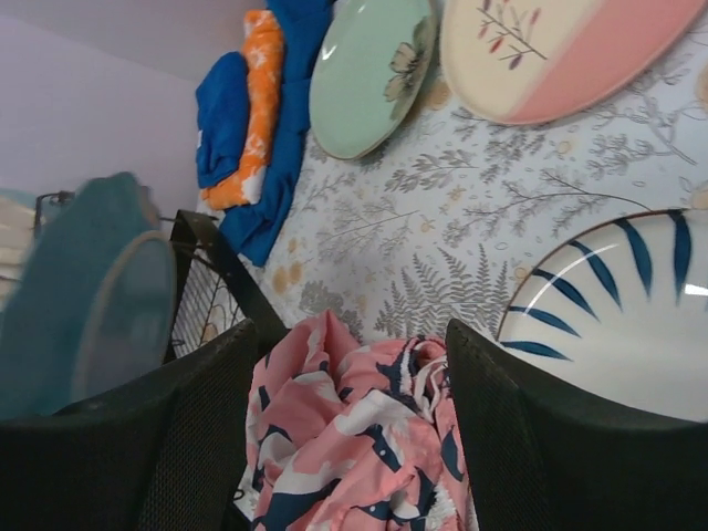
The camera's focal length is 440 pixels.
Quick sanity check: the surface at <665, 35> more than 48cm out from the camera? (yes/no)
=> No
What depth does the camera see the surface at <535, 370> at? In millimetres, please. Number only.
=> 97
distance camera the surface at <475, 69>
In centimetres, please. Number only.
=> 36
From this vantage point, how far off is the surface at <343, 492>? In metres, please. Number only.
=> 0.33
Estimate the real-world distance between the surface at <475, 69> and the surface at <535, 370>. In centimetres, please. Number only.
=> 33
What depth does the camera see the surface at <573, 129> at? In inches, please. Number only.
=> 12
